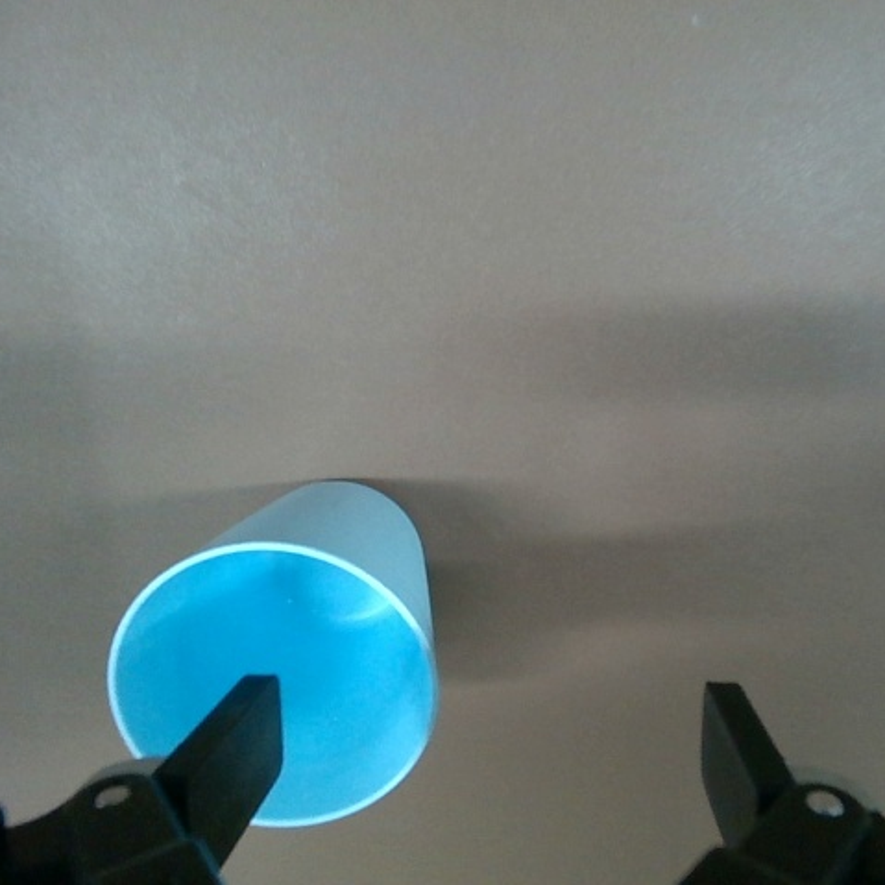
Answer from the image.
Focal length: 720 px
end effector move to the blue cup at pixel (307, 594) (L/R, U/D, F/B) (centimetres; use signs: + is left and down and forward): 7, -1, 8
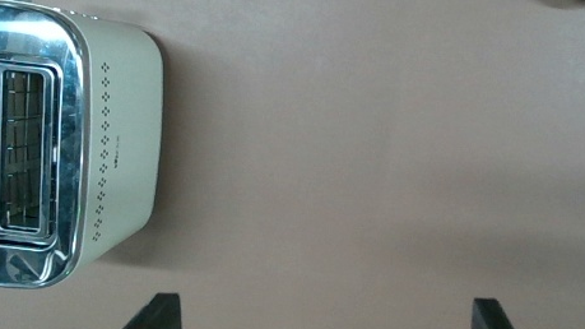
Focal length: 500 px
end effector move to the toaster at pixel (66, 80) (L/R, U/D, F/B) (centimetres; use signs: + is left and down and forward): 24, -9, 26
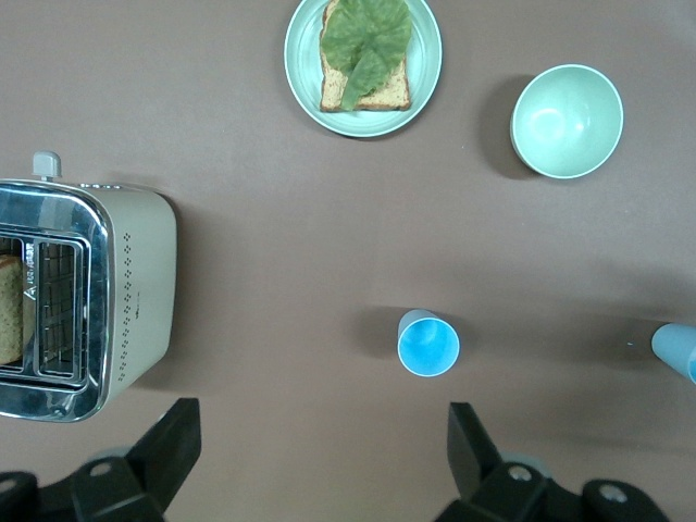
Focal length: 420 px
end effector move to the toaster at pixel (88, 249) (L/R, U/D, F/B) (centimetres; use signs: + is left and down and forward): 25, -6, 25
